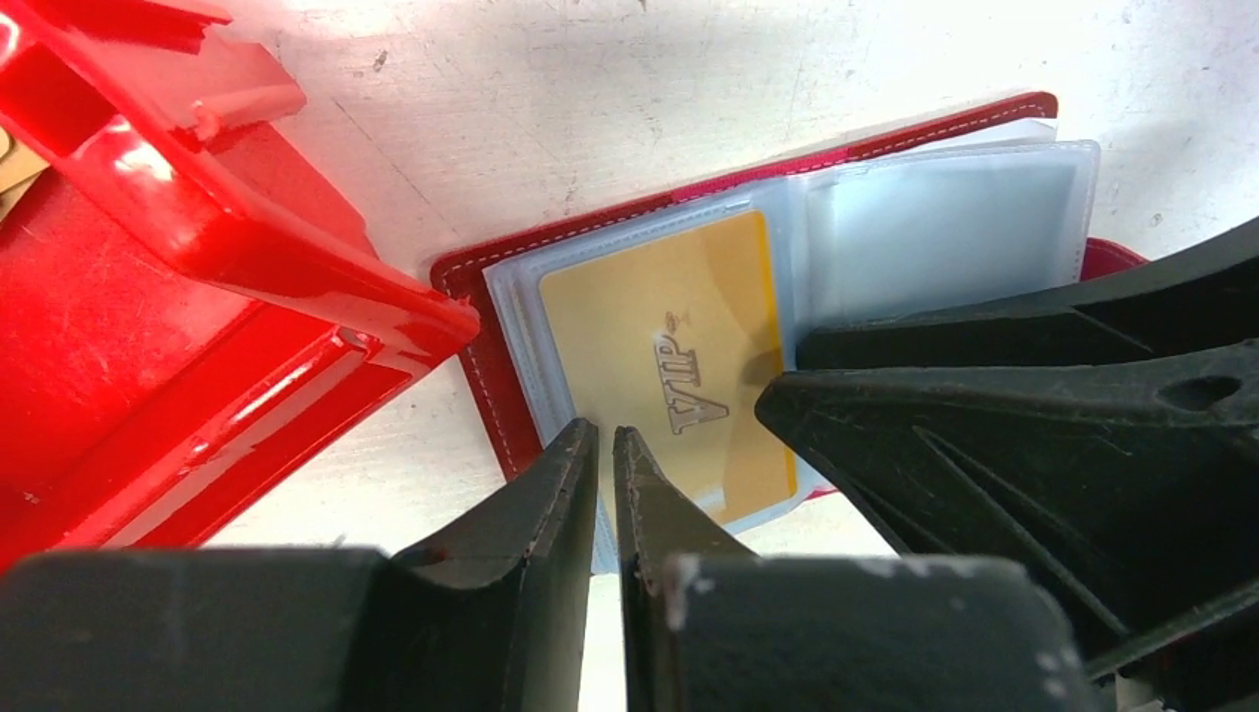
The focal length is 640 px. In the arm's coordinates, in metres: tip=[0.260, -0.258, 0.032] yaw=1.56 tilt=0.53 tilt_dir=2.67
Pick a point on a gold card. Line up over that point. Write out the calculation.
Gold card: pixel (662, 310)
Spot straight below the gripper: (596, 419)
Error right in the image ≈ 0.016 m
Error up in the image ≈ 0.027 m
Image right, in the arm's axes = (cos(yaw), sin(yaw)) = (cos(1.56), sin(1.56)) = (0.011, 1.000)
Image up, in the arm's axes = (-sin(yaw), cos(yaw)) = (-1.000, 0.011)
Move = error right × image right + error up × image up = 0.016 × (0.011, 1.000) + 0.027 × (-1.000, 0.011) = (-0.027, 0.016) m
Goal = tip + move = (0.260, -0.258) + (-0.027, 0.016) = (0.233, -0.242) m
Length of the move = √((-0.027)² + 0.016²) = 0.031 m
Already lined up (within 0.02 m)? 0.031 ≥ 0.02, so no
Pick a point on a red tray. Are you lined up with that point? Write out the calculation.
Red tray: pixel (216, 327)
Spot straight below the gripper: (596, 419)
Error right in the image ≈ -0.082 m
Error up in the image ≈ 0.027 m
Image right, in the arm's axes = (cos(yaw), sin(yaw)) = (cos(1.56), sin(1.56)) = (0.011, 1.000)
Image up, in the arm's axes = (-sin(yaw), cos(yaw)) = (-1.000, 0.011)
Move = error right × image right + error up × image up = -0.082 × (0.011, 1.000) + 0.027 × (-1.000, 0.011) = (-0.028, -0.082) m
Goal = tip + move = (0.260, -0.258) + (-0.028, -0.082) = (0.232, -0.340) m
Length of the move = √((-0.028)² + (-0.082)²) = 0.087 m
Lined up (within 0.02 m)? 0.087 ≥ 0.02, so no
